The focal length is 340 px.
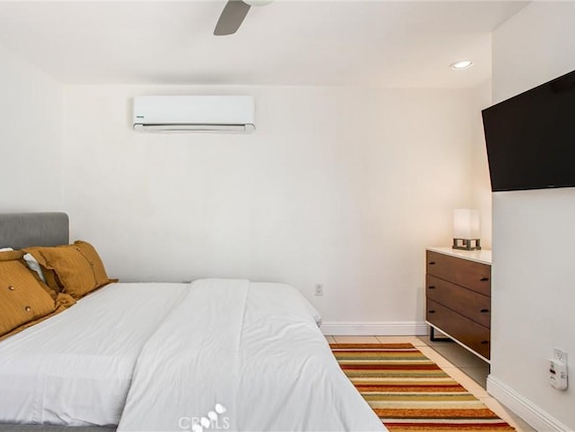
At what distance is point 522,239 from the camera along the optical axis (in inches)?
79.2

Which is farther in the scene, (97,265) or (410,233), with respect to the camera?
(410,233)

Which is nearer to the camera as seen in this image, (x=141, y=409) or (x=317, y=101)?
(x=141, y=409)

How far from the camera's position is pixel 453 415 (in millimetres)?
2050

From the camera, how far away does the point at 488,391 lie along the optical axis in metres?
2.30

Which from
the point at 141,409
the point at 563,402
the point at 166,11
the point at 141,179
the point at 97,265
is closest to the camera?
the point at 141,409

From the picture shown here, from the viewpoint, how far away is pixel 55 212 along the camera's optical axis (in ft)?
9.54

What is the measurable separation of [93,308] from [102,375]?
85 centimetres

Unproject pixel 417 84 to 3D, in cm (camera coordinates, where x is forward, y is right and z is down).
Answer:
(328, 126, -127)

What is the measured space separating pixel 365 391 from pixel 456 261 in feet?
4.17

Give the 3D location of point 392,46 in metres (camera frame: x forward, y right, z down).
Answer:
(2.50, 0.78, -1.26)

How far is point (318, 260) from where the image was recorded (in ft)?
11.0

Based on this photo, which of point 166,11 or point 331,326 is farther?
point 331,326

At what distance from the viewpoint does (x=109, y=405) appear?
1.39 m

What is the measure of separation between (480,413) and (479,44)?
249cm

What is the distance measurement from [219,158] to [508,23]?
246 cm

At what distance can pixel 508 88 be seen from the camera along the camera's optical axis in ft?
6.98

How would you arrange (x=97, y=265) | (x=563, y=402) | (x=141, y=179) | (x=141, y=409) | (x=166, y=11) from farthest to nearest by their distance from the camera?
1. (x=141, y=179)
2. (x=97, y=265)
3. (x=166, y=11)
4. (x=563, y=402)
5. (x=141, y=409)

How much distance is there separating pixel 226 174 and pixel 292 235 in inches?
34.6

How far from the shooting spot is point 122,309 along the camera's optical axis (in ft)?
6.93

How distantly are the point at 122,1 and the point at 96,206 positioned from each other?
1986mm

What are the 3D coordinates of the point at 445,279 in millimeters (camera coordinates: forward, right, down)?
(2946, 1373, 556)

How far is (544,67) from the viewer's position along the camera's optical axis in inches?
73.7
